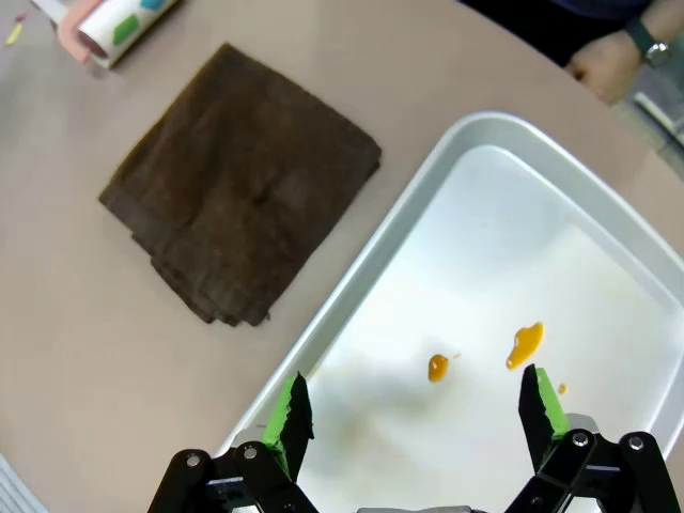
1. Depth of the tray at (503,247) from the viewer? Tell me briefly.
Looks like 0.249 m.
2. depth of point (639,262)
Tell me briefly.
0.245 m.
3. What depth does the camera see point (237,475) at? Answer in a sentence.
The camera is 0.085 m from point (237,475).
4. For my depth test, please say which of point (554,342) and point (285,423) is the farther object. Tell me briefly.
Point (554,342).
